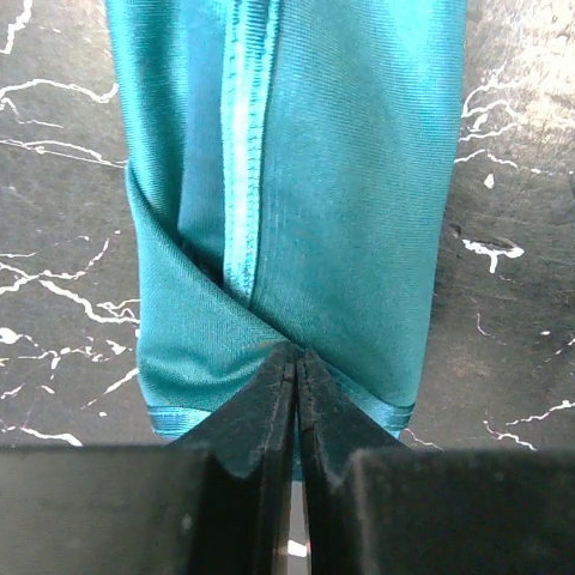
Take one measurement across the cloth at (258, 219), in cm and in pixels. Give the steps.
Real span: about 8.1 cm
Edges: (133, 219), (441, 219)
Apparent span = 441 - 133 = 308 px
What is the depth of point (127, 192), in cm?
15.4
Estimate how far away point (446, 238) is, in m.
0.14
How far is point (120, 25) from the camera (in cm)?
12.8
